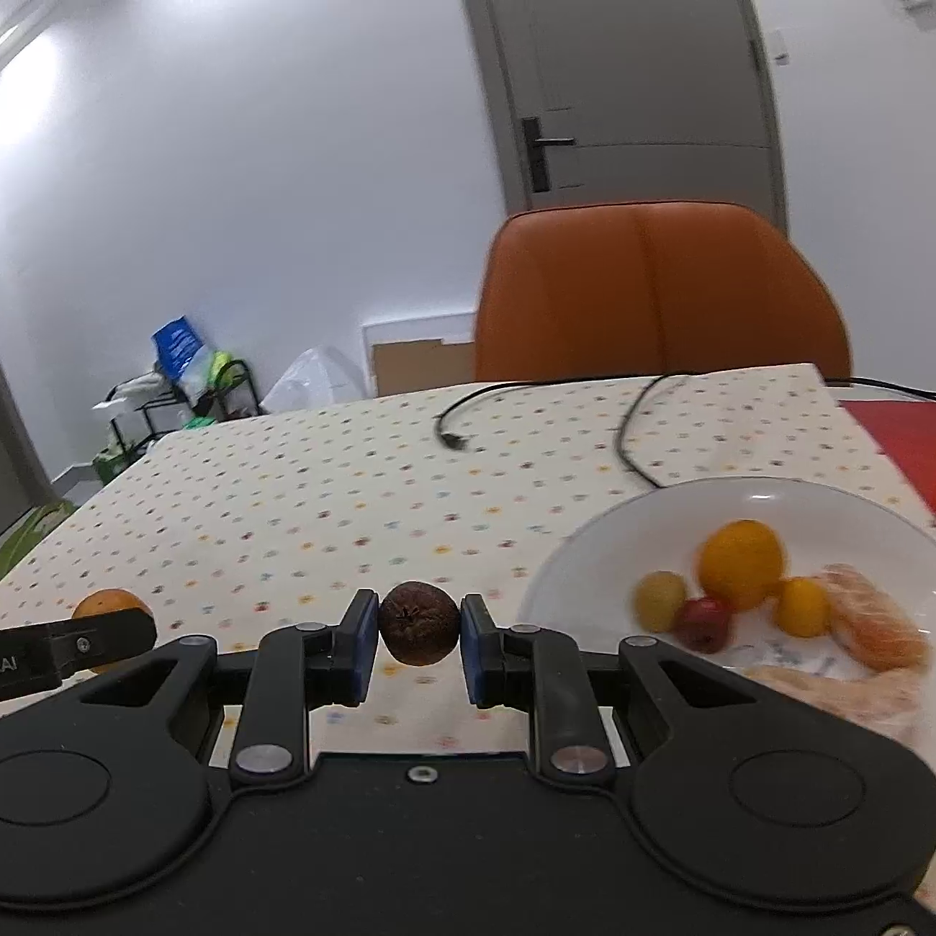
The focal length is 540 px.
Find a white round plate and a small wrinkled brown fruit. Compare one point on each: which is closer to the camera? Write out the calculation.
White round plate: pixel (595, 548), depth ≈ 22.9 cm
Small wrinkled brown fruit: pixel (419, 621), depth ≈ 13.1 cm
Depths: 13.1 < 22.9
Closer to the camera: small wrinkled brown fruit
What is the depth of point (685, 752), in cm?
5.4
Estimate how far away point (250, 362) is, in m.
1.895
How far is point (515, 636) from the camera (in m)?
0.103
